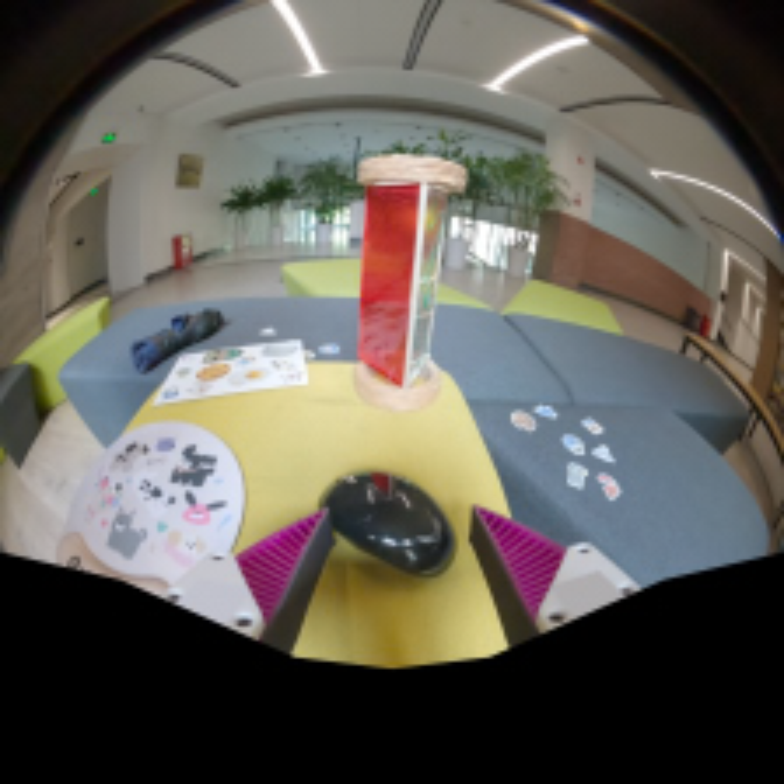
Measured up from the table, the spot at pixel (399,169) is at nine inches.
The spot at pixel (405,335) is three inches above the table.
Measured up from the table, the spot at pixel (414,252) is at seven inches.
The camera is eight inches above the table.
